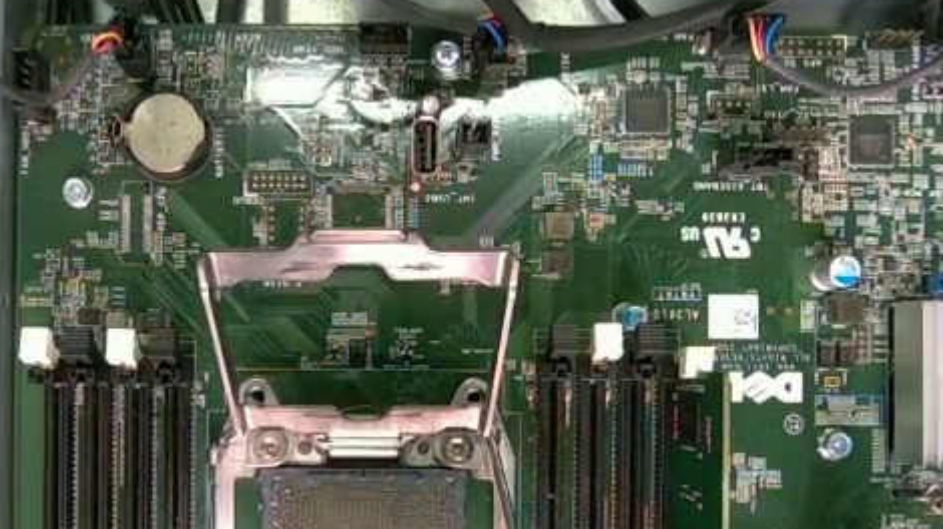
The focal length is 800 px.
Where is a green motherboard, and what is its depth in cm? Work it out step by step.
Position in the image: (691, 201)
Endpoints: (17, 390), (889, 390)
Size in the image = 889 - 17 = 872 px
True size ≈ 22.3 cm
Distance from the camera = focal length · true size / size in the image = 800 · 22.3 / 872 = 20.5 cm
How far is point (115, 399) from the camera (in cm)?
20.0
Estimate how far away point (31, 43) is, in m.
0.202
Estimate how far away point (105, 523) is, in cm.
20.1
